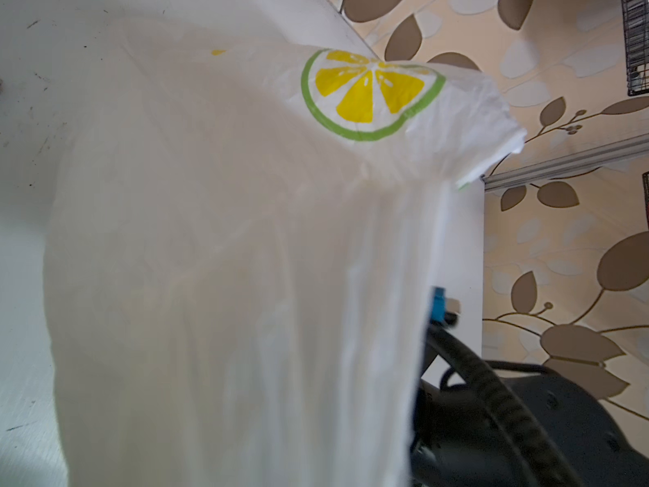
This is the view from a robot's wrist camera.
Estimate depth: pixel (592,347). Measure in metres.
0.675 metres from the camera.

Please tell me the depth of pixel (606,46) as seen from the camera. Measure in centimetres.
54.2 centimetres, roughly.

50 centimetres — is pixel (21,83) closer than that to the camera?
yes

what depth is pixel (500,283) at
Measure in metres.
Roughly 0.839 metres from the viewpoint.

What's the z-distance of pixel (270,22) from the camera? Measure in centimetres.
Close to 39.9 centimetres.

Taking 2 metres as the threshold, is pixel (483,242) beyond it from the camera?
no

